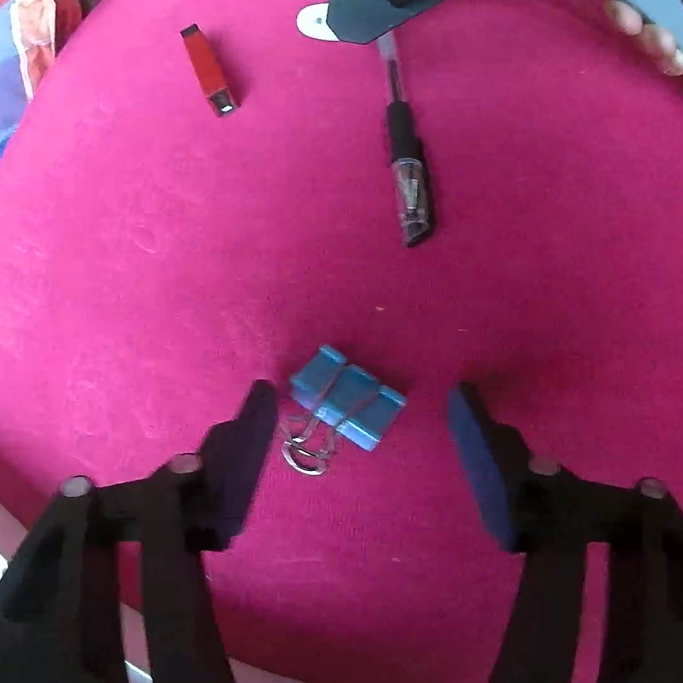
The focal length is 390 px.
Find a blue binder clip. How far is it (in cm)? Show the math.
Pixel: (340, 396)
Edge pixels: (292, 393), (372, 448)
Apparent span = sqrt((372 - 292)**2 + (448 - 393)**2) = 97 px
Real span ~ 3.3 cm
Distance from the camera = focal length * real span / apparent span = 390 * 3.3 / 97 = 13.3 cm
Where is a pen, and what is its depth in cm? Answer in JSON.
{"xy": [406, 148], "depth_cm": 14.8}
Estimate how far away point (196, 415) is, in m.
0.140
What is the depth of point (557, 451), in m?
0.122
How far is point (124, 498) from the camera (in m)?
0.067
